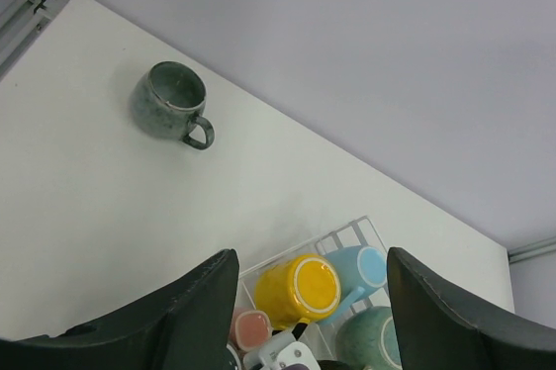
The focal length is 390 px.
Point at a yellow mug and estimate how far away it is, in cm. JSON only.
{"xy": [298, 291], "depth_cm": 46.0}
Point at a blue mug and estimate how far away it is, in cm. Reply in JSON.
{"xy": [359, 266], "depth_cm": 50.6}
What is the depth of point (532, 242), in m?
1.015
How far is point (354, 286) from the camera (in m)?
0.509
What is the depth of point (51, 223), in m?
0.455
